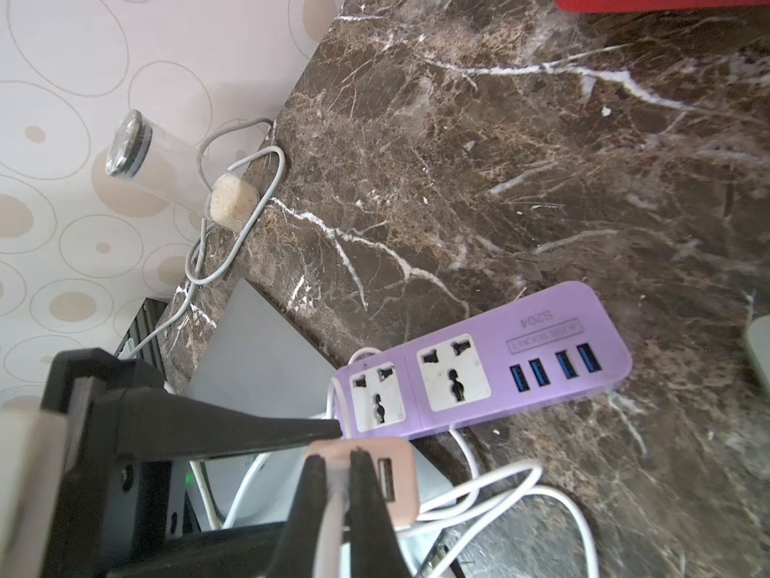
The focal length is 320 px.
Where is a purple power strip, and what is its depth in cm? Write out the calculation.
Pixel: (540, 352)
Endpoints: (347, 401), (615, 328)
Size in pixels = √((615 − 347)² + (401 − 328)²) = 278 px
True size ≈ 14.8 cm
Depth = focal length × true size / size in pixels = 320 × 14.8 / 278 = 17.0 cm
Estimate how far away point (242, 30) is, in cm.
44.1
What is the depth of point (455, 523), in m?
0.188
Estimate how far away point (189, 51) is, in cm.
42.5
